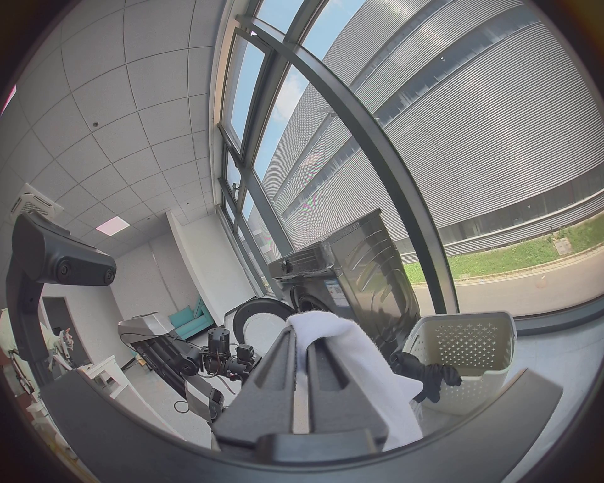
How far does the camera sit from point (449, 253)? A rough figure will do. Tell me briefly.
Somewhere near 59cm.
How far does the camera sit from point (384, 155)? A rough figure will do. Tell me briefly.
Somewhere near 58cm.
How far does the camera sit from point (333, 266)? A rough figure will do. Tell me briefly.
Somewhere near 51cm.
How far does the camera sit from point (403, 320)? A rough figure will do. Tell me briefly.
Somewhere near 62cm.
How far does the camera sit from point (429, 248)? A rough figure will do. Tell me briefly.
Somewhere near 57cm.
